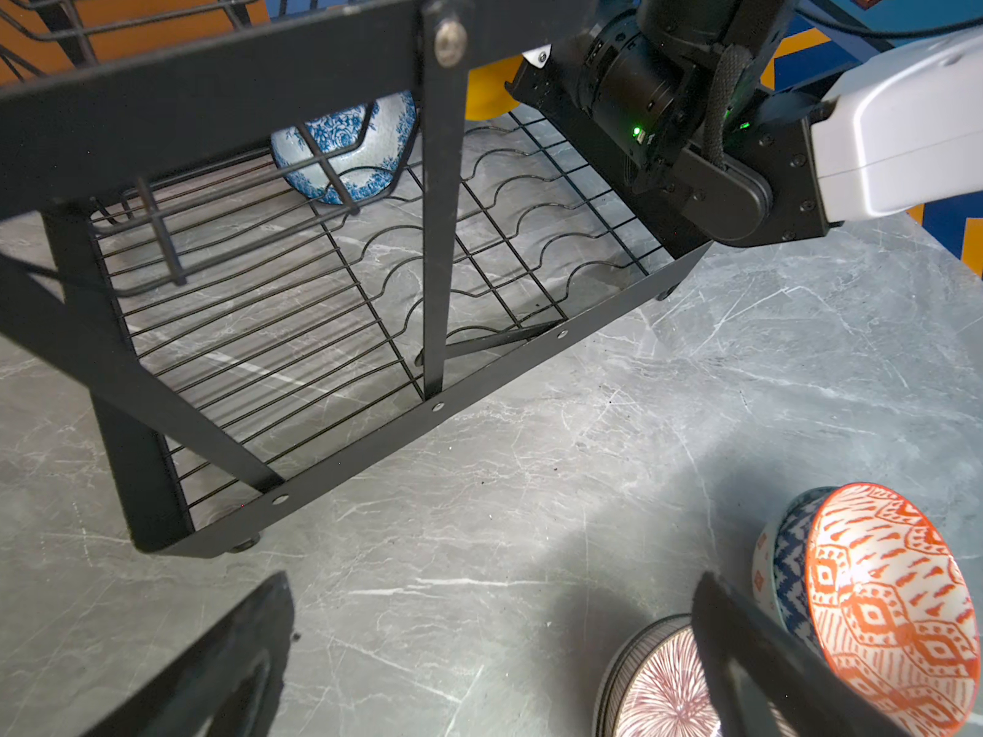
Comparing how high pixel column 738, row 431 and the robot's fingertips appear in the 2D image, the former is higher.
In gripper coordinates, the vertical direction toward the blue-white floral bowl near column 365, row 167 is up.
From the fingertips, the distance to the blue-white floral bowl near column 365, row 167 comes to 36.3cm.
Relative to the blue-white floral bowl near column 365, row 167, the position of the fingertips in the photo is lower.
